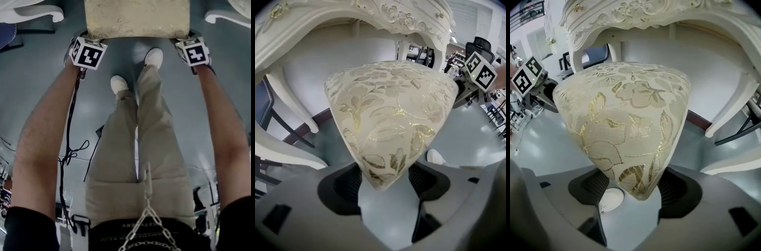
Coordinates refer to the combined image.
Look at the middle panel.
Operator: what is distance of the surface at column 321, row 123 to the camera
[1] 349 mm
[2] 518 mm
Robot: 2
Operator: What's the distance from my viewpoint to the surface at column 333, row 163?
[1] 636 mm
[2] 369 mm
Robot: 2
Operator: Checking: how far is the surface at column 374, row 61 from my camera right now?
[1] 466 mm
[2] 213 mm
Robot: 1
